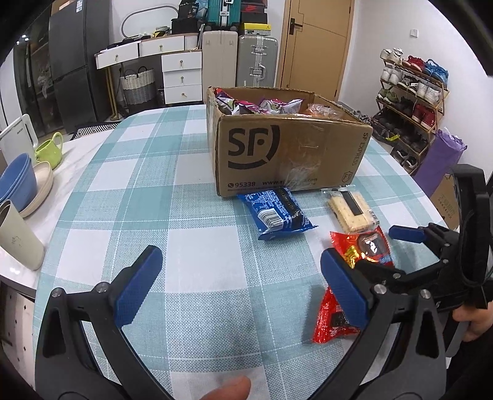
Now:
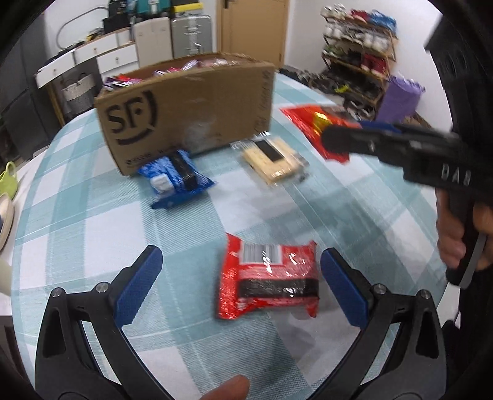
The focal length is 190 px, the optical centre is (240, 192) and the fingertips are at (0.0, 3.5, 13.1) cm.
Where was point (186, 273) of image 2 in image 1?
[282, 303]
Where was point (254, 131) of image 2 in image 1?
[341, 182]
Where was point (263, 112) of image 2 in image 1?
[353, 167]
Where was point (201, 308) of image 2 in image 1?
[292, 334]
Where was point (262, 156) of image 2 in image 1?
[346, 208]
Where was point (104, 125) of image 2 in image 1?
[221, 144]
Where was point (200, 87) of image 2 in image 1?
[317, 135]
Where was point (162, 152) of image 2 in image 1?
[266, 184]
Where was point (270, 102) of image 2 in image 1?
[360, 160]
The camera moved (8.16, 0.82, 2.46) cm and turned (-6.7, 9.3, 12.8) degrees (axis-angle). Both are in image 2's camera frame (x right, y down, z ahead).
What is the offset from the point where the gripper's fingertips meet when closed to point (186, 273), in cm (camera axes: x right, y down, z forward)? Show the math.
Same point in image 1: (282, 303)
Lens distortion: too large to triangulate
Depth ≈ 14.9 cm
Right of the camera ≈ -4.7 cm
Down from the camera ≈ 7.1 cm
Offset = (right, down, depth) - fingertips = (-4.7, 7.1, 14.9) - (0.0, 3.5, 13.1) = (-4.7, 3.6, 1.8) cm
Between the fingers? no
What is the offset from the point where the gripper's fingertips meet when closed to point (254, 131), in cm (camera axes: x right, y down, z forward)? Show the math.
Same point in image 1: (341, 182)
Lens distortion: too large to triangulate
Depth ≈ 25.8 cm
Right of the camera ≈ 1.9 cm
Down from the camera ≈ -8.6 cm
Offset = (right, down, depth) - fingertips = (1.9, -8.6, 25.8) - (0.0, 3.5, 13.1) = (1.9, -12.1, 12.7) cm
Between the fingers? no
